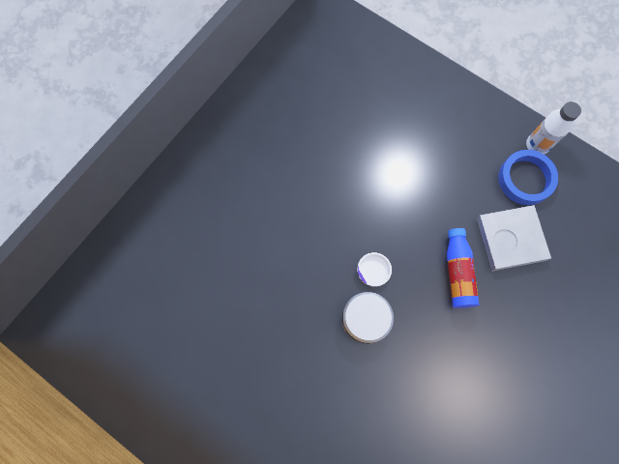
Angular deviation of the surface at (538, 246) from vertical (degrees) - 90 degrees
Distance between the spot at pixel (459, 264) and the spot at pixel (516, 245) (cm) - 11.9 centimeters
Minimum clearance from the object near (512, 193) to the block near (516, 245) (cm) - 0.7 centimeters
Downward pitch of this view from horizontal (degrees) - 74 degrees
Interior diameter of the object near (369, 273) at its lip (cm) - 5.5 centimeters
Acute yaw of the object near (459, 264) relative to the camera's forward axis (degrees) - 3 degrees
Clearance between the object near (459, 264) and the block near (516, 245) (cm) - 3.4 centimeters
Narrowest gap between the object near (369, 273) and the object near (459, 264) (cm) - 9.9 centimeters
